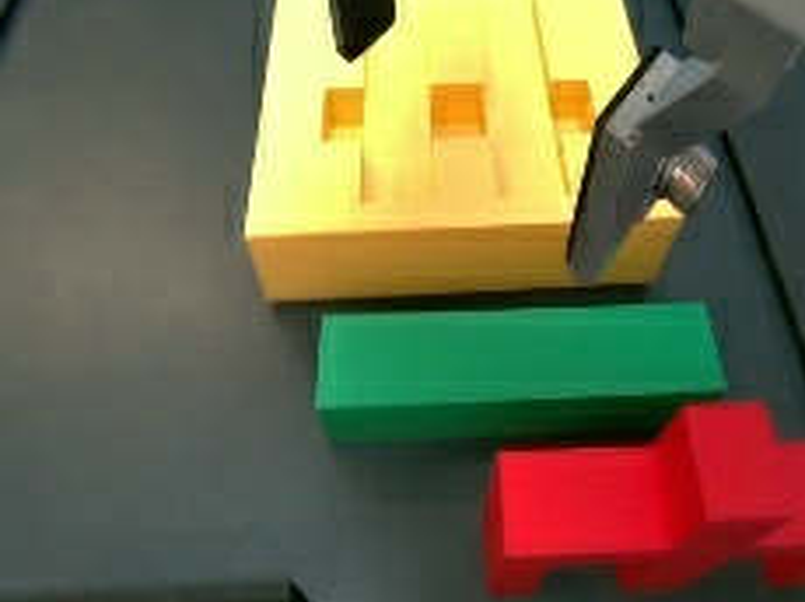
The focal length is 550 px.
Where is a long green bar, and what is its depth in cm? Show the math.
Position in the image: (484, 372)
Edge pixels: (319, 379), (718, 366)
Size in pixels = sqrt((718 - 319)^2 + (379 - 366)^2) = 399 px
Real size ≈ 19.6 cm
Distance from the camera = focal length * real size / size in pixels = 550 * 19.6 / 399 = 27.0 cm
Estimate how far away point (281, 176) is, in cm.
29.3
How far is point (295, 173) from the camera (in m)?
0.294
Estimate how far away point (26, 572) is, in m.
0.255
